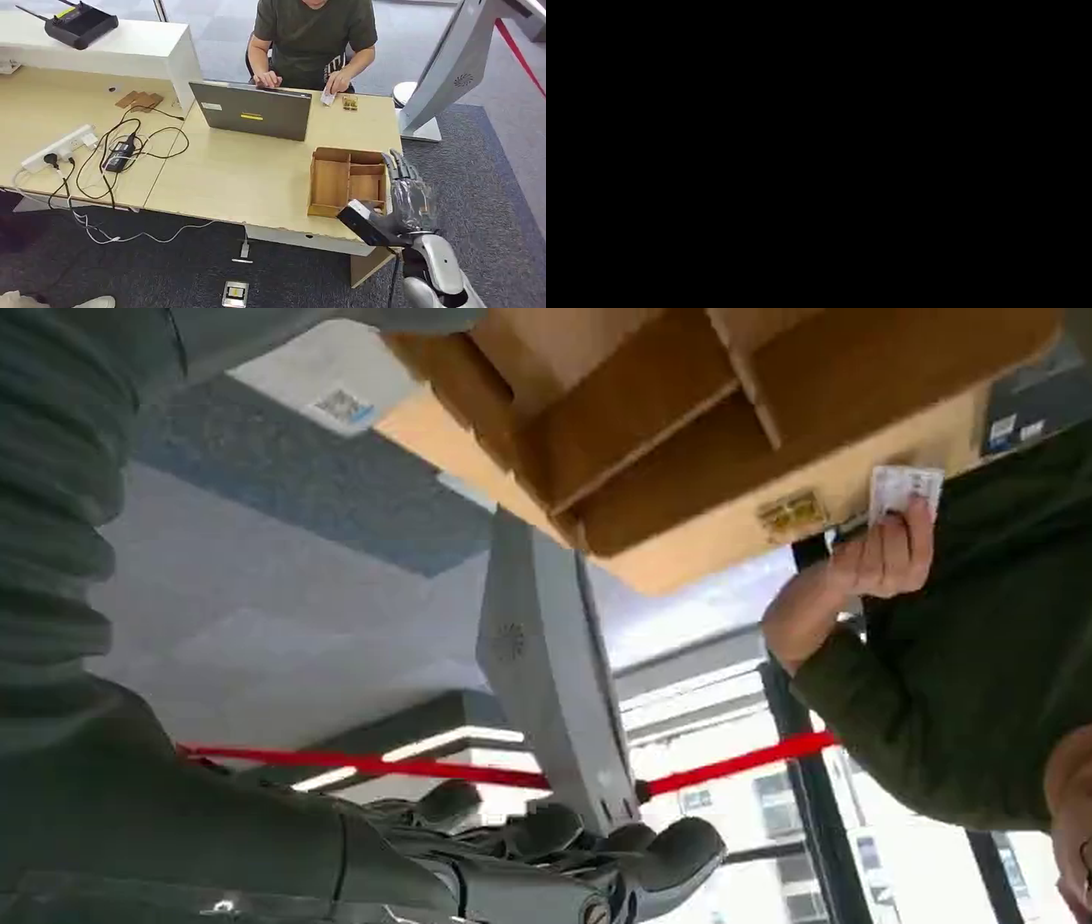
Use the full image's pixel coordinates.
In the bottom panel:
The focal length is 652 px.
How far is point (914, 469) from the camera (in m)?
0.56
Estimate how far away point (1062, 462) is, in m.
0.74
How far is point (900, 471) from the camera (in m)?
0.56
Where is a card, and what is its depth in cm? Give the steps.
Location: (902, 490)
Edge pixels: (870, 495), (939, 495)
Span in pixels = 939 - 870 = 69 px
Physical span ~ 6.3 cm
Depth = focal length * physical span / span in pixels = 652 * 6.3 / 69 = 59.5 cm
